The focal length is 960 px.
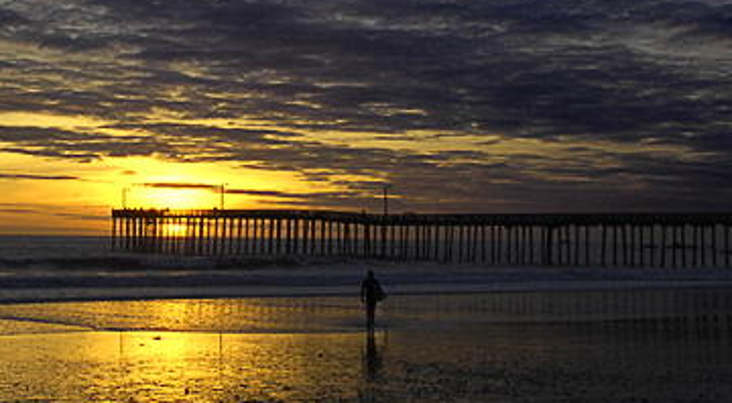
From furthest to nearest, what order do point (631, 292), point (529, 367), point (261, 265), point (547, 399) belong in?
point (261, 265) → point (631, 292) → point (529, 367) → point (547, 399)

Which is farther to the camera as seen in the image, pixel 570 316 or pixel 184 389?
pixel 570 316

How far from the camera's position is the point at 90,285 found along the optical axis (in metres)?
38.3

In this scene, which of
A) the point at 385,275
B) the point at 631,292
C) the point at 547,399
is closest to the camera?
the point at 547,399

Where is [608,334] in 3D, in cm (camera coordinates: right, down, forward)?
(526, 289, 2182)

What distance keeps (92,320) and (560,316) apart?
41.3ft

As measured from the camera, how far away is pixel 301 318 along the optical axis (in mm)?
25471

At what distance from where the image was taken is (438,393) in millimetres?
13312

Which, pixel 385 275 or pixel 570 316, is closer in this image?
pixel 570 316

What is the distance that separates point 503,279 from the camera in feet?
156

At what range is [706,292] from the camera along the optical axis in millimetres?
40504

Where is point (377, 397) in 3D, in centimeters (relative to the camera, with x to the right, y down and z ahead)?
(13, 257, 1284)

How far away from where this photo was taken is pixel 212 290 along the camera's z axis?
3769cm

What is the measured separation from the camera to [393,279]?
4526cm

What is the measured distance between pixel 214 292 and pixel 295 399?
958 inches

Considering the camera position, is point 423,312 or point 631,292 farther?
point 631,292

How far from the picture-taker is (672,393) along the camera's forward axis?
13.6 meters

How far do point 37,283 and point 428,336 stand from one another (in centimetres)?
2233

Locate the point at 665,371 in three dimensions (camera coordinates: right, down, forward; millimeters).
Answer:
(4711, 2674, 15933)

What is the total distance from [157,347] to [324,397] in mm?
6680

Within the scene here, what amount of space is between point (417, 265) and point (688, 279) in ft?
80.6

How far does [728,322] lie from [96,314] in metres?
16.4

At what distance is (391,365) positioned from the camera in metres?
16.1
